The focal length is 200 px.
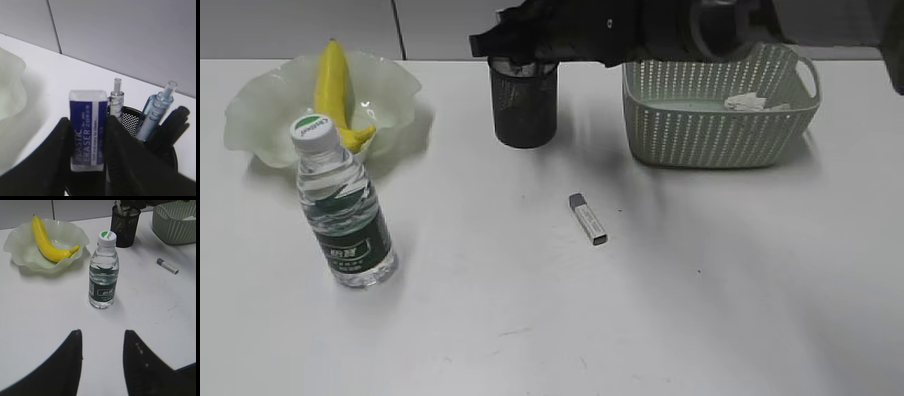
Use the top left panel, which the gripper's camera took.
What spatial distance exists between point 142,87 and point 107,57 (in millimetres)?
69

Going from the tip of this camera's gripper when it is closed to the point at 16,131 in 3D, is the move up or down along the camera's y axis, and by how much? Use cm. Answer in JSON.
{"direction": "down", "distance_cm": 2.4}

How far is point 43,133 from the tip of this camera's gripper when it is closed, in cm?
15.8

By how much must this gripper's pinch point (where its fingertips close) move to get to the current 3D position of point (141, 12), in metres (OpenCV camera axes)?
(0.054, -0.117, 0.104)

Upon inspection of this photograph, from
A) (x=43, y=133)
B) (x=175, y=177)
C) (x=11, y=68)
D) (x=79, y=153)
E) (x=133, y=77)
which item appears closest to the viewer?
(x=175, y=177)

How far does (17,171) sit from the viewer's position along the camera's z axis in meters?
0.068

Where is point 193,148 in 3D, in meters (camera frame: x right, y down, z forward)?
(0.110, 0.058, 0.239)

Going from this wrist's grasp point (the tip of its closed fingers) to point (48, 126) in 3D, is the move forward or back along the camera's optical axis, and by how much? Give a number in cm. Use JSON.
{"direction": "forward", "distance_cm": 14.8}

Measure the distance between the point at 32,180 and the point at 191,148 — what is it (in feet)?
0.724

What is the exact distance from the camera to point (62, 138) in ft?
0.303

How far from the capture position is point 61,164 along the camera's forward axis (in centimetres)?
8.6

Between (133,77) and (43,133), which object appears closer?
(43,133)

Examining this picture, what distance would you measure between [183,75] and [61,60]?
19.9 cm

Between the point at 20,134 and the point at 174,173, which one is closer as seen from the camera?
the point at 174,173

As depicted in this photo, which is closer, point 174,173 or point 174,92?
point 174,173

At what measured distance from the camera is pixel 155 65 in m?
0.275

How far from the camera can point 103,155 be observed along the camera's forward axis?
121mm

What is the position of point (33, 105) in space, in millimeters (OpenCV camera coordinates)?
(-95, 12, 292)

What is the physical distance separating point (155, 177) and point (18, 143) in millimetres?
229

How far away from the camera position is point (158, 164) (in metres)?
0.074

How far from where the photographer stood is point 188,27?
0.697 feet

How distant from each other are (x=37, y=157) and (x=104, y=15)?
219 mm

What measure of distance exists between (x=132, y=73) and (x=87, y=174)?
8.07 inches

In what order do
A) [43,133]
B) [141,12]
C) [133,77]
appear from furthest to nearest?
[133,77]
[43,133]
[141,12]

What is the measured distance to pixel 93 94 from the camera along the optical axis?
0.357ft

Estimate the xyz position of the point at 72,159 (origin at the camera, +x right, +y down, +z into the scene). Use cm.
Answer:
(-1.5, 3.6, 11.9)

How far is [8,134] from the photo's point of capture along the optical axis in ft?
0.873
